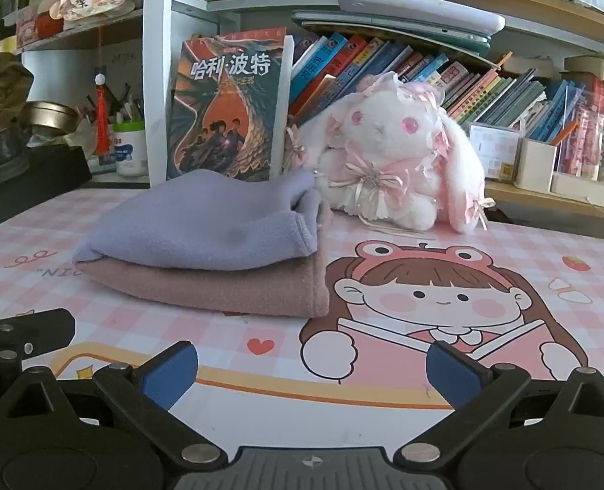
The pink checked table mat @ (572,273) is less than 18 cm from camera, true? no
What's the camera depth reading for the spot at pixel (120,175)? That's 62.3 cm.
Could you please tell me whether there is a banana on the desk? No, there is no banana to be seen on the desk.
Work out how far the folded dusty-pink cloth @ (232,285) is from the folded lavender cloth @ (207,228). It's about 4.8 cm.
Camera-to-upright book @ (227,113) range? Estimated at 45.1 cm.
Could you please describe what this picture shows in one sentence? A gripper reaches over a desk holding two folded cloths, a plush rabbit and a book with Chinese characters on its cover, with shelves of books behind them.
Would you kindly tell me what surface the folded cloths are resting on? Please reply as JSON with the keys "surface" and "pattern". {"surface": "desk covered with a mat", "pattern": "pink and white checks with cartoon prints"}
